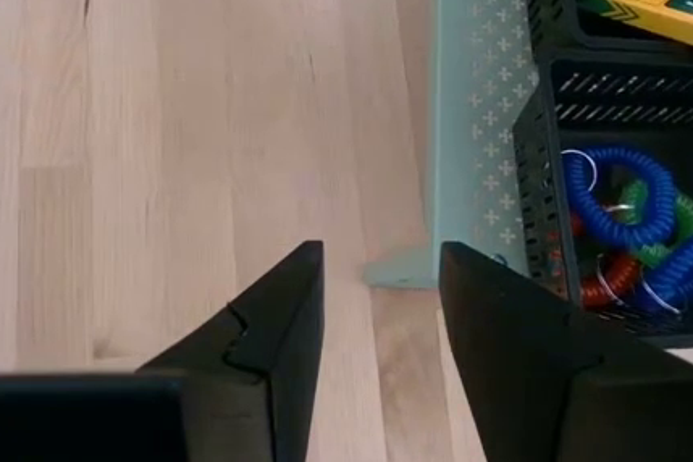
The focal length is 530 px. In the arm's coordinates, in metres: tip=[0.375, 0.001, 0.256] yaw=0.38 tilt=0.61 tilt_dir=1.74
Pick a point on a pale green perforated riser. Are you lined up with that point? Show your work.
Pale green perforated riser: pixel (480, 79)
Spot straight below the gripper: (299, 292)
Gap right in the image ≈ 0.075 m
Gap up in the image ≈ 0.098 m
Image right, in the arm's axes = (cos(yaw), sin(yaw)) = (cos(0.38), sin(0.38)) = (0.929, 0.371)
Image up, in the arm's axes = (-sin(yaw), cos(yaw)) = (-0.371, 0.929)
Move = gap right · image right + gap up · image up = 0.075 · (0.929, 0.371) + 0.098 · (-0.371, 0.929) = (0.033, 0.119) m
New position = tip + move = (0.375, 0.001) + (0.033, 0.119) = (0.408, 0.120) m
Distance to move = √(0.033² + 0.119²) = 0.123 m
Lined up (within 0.02 m)? 0.123 ≥ 0.02, so no
